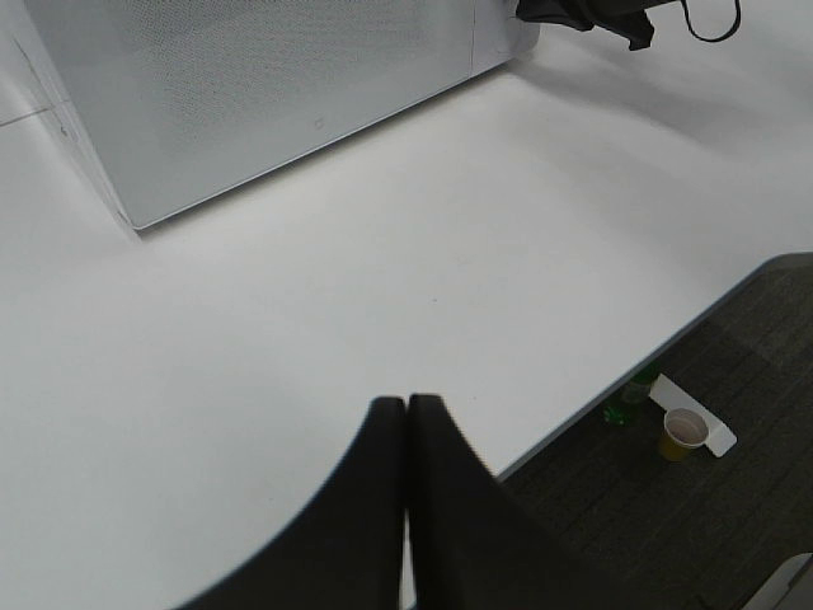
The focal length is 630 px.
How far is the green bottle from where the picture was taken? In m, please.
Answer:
1.206 m.
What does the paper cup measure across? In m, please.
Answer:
0.081 m.
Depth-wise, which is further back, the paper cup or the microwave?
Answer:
The paper cup.
